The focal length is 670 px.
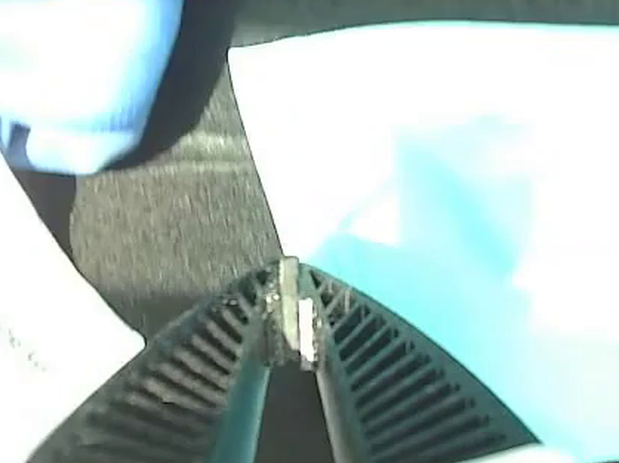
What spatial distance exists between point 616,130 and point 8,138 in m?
0.15

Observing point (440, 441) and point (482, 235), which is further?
point (482, 235)

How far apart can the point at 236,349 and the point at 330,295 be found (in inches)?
0.98

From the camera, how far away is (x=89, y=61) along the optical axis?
0.15 m

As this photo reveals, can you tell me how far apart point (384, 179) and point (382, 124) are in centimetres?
1.4

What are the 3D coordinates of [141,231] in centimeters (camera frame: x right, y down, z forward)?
(-4.6, 0.0, 18.9)

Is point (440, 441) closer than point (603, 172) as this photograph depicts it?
Yes

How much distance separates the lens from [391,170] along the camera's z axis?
0.543 feet

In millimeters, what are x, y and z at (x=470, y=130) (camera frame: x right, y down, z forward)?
(39, -24, 160)

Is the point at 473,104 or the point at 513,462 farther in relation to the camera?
the point at 473,104

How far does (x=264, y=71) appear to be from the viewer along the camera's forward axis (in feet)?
0.55

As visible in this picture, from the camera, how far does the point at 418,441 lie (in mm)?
87

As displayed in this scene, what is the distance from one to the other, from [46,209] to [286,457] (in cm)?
11.0

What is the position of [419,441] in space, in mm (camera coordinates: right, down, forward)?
(14, 27, 87)

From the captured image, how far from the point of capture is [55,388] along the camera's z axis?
0.21m

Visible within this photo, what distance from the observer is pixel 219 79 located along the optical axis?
169mm

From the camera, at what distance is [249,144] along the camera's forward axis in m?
0.17

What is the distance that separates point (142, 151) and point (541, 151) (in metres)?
0.10

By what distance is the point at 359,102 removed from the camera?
6.29 inches

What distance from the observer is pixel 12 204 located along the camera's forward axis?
17.9 cm

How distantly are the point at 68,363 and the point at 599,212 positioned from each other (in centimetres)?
15.3
